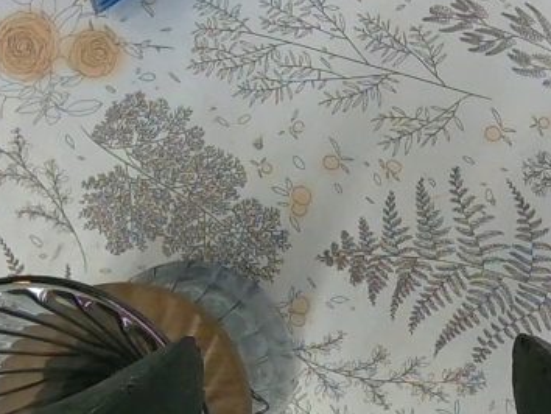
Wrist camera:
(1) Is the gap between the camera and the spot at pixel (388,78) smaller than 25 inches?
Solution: yes
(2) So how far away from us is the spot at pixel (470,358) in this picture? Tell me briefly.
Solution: The spot at pixel (470,358) appears at a camera distance of 313 millimeters.
